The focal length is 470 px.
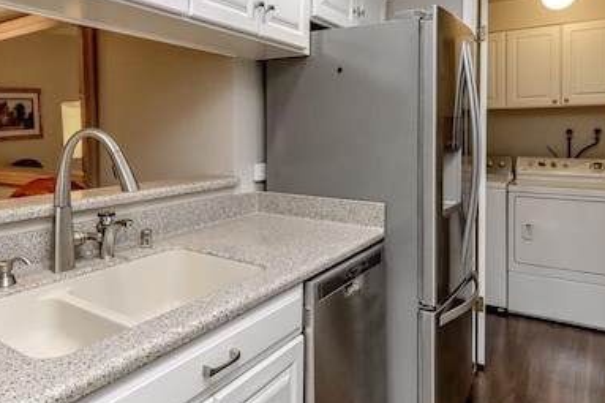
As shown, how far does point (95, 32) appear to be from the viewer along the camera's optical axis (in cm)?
245

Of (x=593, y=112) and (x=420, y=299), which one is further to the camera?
(x=593, y=112)

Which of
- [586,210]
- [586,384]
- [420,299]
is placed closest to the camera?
[420,299]

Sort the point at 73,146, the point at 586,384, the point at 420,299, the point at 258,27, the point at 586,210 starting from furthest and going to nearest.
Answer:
the point at 586,210 > the point at 586,384 > the point at 420,299 > the point at 258,27 > the point at 73,146

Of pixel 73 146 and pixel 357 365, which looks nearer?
pixel 73 146

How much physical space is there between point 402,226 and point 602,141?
286cm

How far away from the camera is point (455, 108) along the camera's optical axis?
1995 millimetres

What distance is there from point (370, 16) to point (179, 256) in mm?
1775

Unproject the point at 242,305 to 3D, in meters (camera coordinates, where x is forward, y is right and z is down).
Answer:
(1.12, -0.15, 0.24)

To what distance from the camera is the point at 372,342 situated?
1.85 metres

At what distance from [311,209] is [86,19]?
120 cm

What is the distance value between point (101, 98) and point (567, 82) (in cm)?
339

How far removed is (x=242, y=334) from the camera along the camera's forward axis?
1.16 m

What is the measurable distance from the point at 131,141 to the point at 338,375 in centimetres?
160

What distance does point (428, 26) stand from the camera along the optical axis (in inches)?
69.8

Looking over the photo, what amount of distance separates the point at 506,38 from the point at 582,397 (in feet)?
8.69

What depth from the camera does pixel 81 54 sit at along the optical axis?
2418mm

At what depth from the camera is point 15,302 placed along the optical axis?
111 centimetres

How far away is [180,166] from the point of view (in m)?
2.26

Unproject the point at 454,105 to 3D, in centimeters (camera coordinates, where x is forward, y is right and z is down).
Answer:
(198, 61, -40)

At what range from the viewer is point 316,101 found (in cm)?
203

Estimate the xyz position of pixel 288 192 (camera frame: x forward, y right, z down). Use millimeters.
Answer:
(2176, -75, -50)
